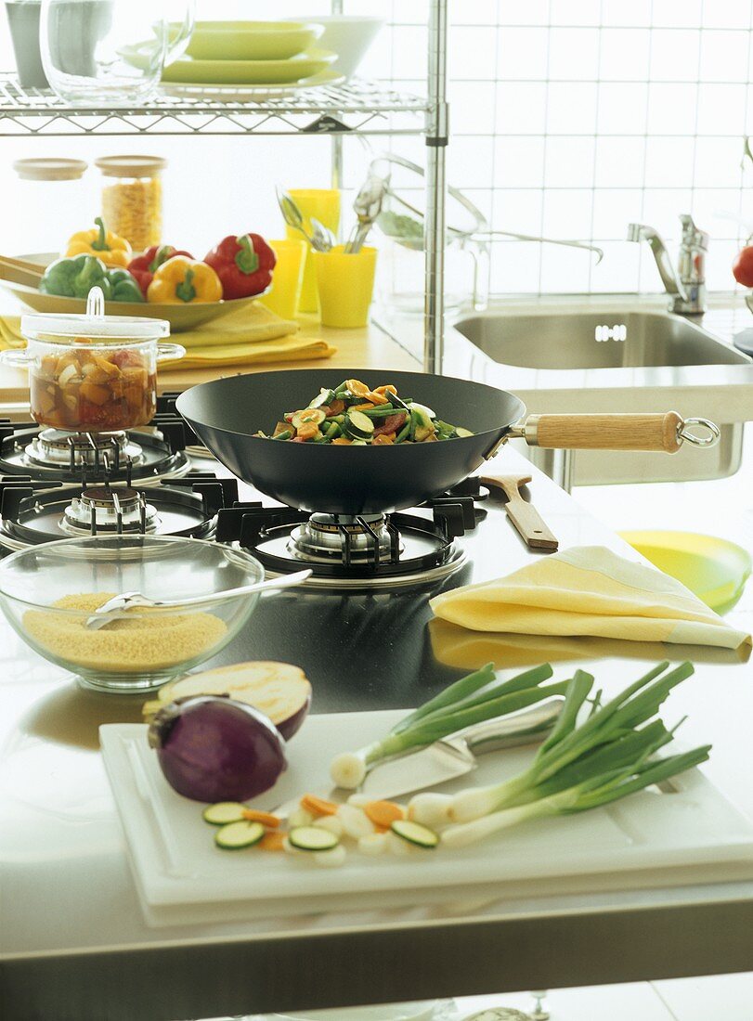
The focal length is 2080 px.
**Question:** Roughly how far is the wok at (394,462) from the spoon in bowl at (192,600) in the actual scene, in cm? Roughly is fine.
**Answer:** It comes to 32 cm.

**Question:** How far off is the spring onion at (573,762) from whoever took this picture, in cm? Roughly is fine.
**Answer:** Looks like 142 cm.

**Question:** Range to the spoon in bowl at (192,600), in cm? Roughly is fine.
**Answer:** Somewhere near 154 cm.

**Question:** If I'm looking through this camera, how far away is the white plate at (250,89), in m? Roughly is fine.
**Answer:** Around 3.02 m.

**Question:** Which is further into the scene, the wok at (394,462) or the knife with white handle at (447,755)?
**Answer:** Farther: the wok

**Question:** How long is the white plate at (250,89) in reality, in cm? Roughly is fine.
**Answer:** Roughly 26 cm.

